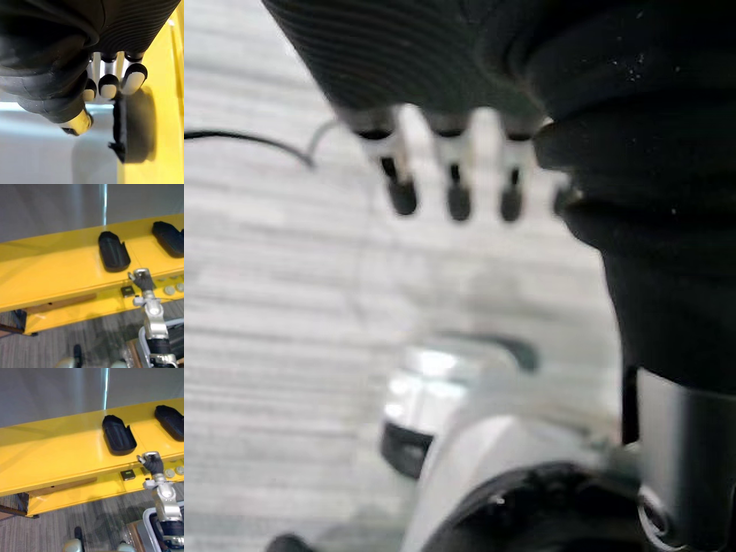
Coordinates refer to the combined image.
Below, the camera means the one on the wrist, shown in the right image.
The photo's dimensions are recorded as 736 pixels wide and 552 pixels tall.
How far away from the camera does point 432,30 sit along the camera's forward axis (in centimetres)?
6.7

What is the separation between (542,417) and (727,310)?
0.187 m

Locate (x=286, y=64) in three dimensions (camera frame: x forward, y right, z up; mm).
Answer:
(628, -298, 364)

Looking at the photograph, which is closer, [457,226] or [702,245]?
[702,245]

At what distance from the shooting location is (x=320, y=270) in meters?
0.574

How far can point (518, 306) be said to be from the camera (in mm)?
602

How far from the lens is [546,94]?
66 millimetres

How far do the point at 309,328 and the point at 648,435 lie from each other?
0.550m

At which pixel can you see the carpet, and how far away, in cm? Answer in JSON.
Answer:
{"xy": [208, 347], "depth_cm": 53.6}

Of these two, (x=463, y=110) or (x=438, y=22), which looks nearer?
(x=438, y=22)

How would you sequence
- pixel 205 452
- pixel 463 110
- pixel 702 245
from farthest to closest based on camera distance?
pixel 205 452 → pixel 463 110 → pixel 702 245

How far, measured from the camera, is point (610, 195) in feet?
0.228

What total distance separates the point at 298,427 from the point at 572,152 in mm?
591

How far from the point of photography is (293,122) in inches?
24.06

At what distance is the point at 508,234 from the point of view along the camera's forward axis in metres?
0.622

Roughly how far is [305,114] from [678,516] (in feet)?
2.306

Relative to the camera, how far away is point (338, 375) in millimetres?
550

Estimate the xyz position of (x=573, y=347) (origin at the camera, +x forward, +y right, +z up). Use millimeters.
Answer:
(602, 199, -124)
